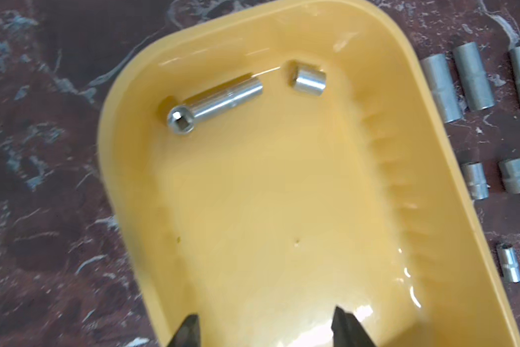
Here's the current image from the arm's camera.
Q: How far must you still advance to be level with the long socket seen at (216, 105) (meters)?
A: 0.133 meters.
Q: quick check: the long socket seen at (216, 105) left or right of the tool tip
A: Left.
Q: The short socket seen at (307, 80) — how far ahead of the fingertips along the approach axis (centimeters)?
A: 14.9 centimeters.
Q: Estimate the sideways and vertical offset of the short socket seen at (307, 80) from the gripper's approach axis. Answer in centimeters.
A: Right 2.6 centimeters, then up 2.0 centimeters.
